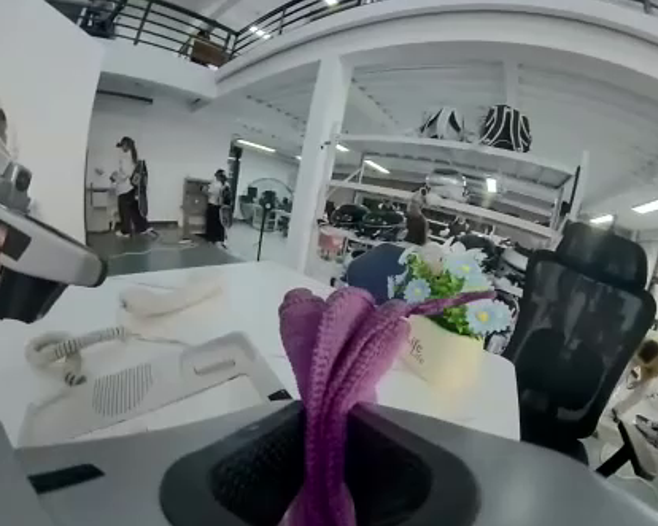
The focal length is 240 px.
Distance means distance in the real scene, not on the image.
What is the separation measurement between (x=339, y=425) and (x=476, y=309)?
21.4 centimetres

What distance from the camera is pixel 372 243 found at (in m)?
1.92

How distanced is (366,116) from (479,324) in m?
4.09

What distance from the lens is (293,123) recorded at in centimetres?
463.3

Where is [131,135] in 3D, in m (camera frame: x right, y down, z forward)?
(-3.431, -2.296, 3.251)

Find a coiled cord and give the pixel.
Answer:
(77, 345)

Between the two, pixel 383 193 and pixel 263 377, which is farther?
pixel 383 193

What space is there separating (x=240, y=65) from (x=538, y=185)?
3741 millimetres

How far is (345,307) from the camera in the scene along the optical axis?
0.10 metres

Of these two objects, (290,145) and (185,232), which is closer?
(185,232)

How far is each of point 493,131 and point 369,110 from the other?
2516 mm

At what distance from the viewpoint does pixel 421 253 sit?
33.2 cm

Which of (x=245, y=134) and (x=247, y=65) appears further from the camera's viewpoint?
(x=245, y=134)

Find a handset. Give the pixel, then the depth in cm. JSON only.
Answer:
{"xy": [170, 297], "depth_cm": 33.8}

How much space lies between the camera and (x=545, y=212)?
412.5 centimetres

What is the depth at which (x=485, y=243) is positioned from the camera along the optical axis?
62.62 inches

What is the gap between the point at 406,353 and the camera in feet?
1.07

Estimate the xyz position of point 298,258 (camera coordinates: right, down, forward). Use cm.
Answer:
(-30.2, -4.8, 232.2)

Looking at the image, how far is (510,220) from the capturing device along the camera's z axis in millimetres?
1296
